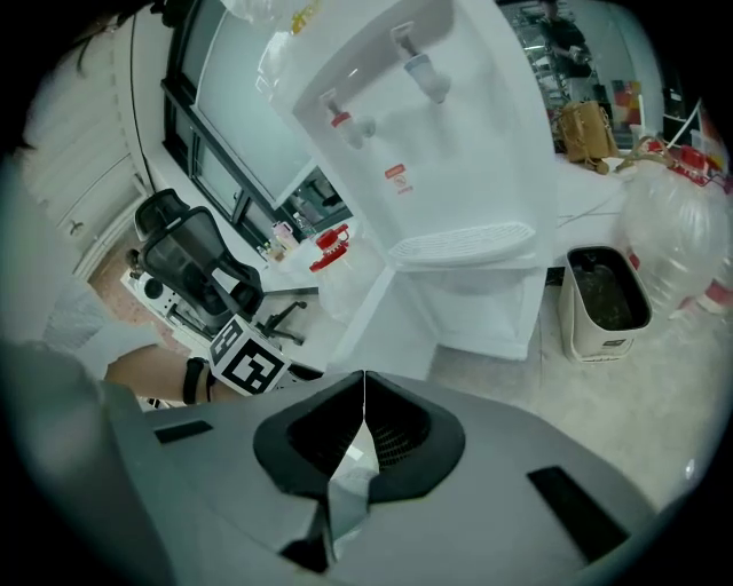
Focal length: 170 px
The spot at pixel (361, 379) or the dispenser at (424, 150): which one is nearer the camera?
a) the dispenser at (424, 150)
b) the spot at pixel (361, 379)
b
What is the depth value of the spot at pixel (262, 267)?
a) 156.0 inches
b) 76.2 inches
c) 53.2 inches
d) 109.0 inches
b
The dispenser at (424, 150) is how far from the spot at pixel (299, 196)?
a) 32.4 inches
b) 55.1 inches
c) 19.0 inches
d) 93.8 inches
b
Distance of the spot at pixel (299, 196) from the lens?
a) 29.7 inches
b) 50.6 inches
c) 10.2 inches
d) 17.4 inches
b
Is the separation between the spot at pixel (363, 385) and the camera under 2 inches?
a) No
b) Yes
a
Figure out whether the spot at pixel (368, 157) or the spot at pixel (214, 200) is nearer the camera.
a) the spot at pixel (368, 157)
b) the spot at pixel (214, 200)
a
